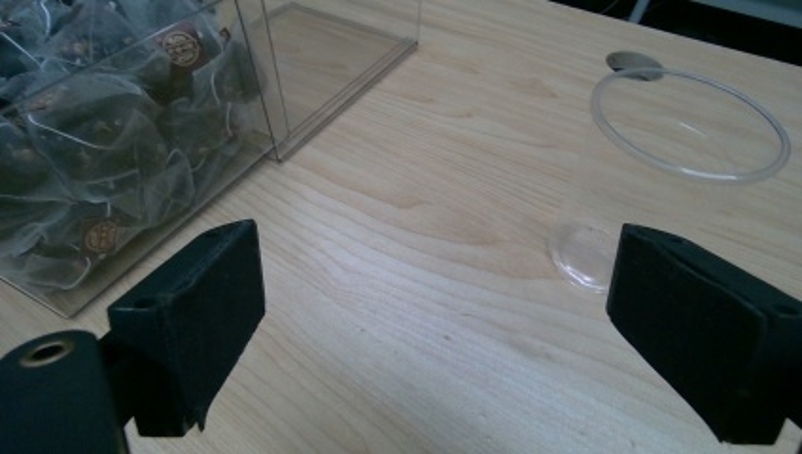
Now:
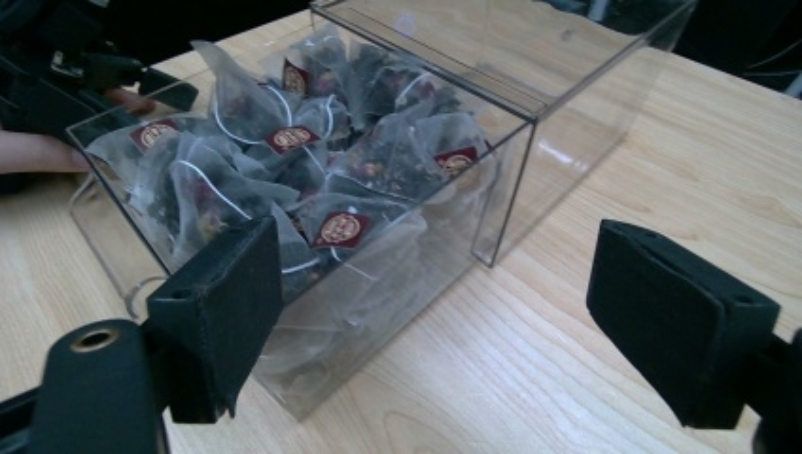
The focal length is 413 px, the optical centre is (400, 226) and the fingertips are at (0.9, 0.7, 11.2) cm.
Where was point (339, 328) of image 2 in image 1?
[71, 201]
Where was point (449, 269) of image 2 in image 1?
[231, 166]
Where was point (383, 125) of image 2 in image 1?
[82, 4]
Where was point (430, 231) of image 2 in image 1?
[168, 112]
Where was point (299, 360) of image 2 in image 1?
[34, 239]
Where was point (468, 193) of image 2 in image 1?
[195, 69]
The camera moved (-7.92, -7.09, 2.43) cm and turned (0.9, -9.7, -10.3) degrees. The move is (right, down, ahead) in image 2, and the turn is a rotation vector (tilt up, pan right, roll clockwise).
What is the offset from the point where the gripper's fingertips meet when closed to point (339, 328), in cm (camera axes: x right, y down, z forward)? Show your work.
In image 1: (71, 201)
Lens distortion: small
Corrected for the turn = (71, 201) rotated by (-0.9, 9.7, 10.3) degrees = (180, 163)
Shift in y = 163 - 328 = -165 px
Pixels from centre = 163 - 226 = -63 px
Depth = (focal length * move down - pixels from centre * move ahead) / shift = (413 * (-7.09) - (-63) * 2.43) / (-165) = (-2928.17 - (-153.09)) / (-165) = -2775.08 / (-165) = 16.8 cm
Right of the camera = (x - centre x) * depth / focal length = (339 - 400) * 16.8 / 413 = -2.5 cm
Down from the camera = (y - centre y) * depth / focal length = (328 - 226) * 16.8 / 413 = 4.1 cm
Offset = (right, down, depth) - fingertips = (-2.5, 4.1, 16.8) - (0.9, 0.7, 11.2) = (-3.4, 3.4, 5.6) cm
Would closing now pinch that exact spot? no
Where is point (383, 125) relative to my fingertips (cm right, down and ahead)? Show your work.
In image 1: (82, 4)
Lens distortion: small
Corrected for the turn = (82, 4) rotated by (-0.9, 9.7, 10.3) degrees = (221, -9)
Shift in x = 221 - 383 = -162 px
Pixels from centre = 221 - 400 = -179 px
Depth = (focal length * move right - pixels from centre * move ahead) / shift = (413 * (-7.92) - (-179) * 2.43) / (-162) = (-3270.96 - (-434.97)) / (-162) = -2835.99 / (-162) = 17.5 cm
Right of the camera = (x - centre x) * depth / focal length = (383 - 400) * 17.5 / 413 = -0.7 cm
Down from the camera = (y - centre y) * depth / focal length = (125 - 226) * 17.5 / 413 = -4.3 cm
Offset = (right, down, depth) - fingertips = (-0.7, -4.3, 17.5) - (0.9, 0.7, 11.2) = (-1.6, -5.0, 6.3) cm
Would closing now pinch that exact spot? no
